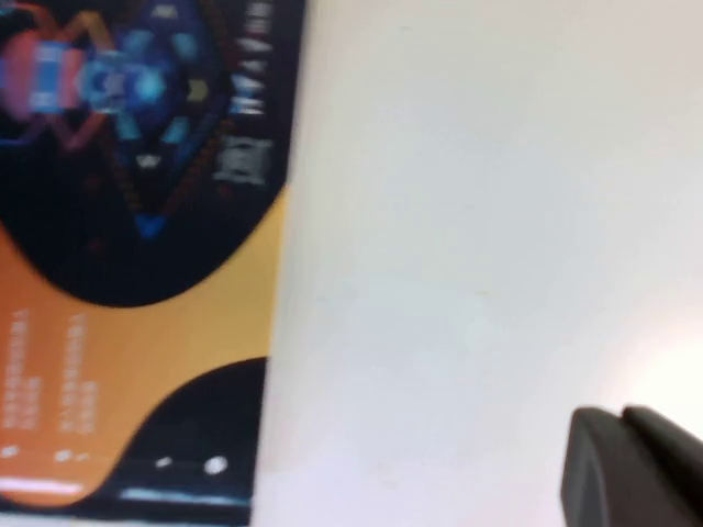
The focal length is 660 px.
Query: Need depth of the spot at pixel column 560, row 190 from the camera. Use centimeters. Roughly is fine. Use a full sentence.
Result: From the viewpoint of this photo, the spot at pixel column 560, row 190 is 24 centimetres away.
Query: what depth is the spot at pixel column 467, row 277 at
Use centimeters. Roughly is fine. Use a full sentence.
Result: The spot at pixel column 467, row 277 is at a depth of 24 centimetres.
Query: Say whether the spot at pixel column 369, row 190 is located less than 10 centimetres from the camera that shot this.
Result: No
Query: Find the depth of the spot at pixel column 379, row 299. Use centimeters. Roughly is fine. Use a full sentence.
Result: The z-distance from the camera to the spot at pixel column 379, row 299 is 24 centimetres.
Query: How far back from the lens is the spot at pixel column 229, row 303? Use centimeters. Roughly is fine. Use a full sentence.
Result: The camera's distance to the spot at pixel column 229, row 303 comes out to 22 centimetres.
